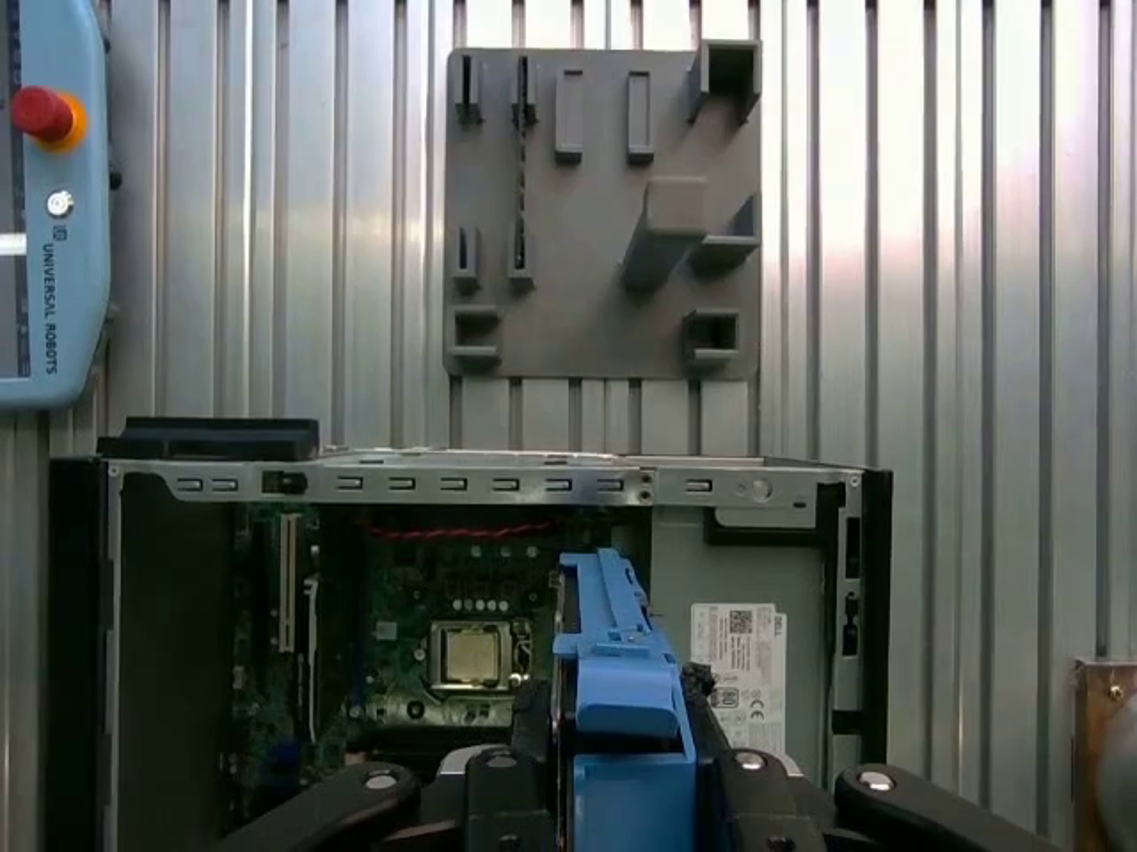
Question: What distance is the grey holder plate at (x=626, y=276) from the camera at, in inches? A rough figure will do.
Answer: 18

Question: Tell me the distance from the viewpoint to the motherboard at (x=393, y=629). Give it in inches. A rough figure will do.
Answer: 18

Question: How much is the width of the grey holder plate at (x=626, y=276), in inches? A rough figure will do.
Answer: 8

